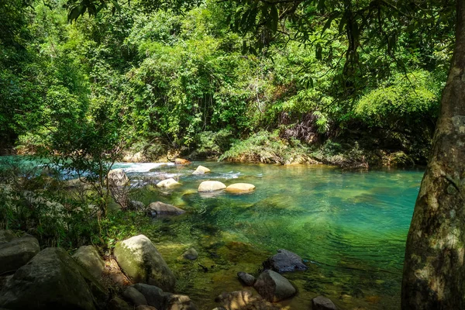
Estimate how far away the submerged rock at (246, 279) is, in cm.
405.3
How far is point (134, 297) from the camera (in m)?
3.217
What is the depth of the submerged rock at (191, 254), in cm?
488.7
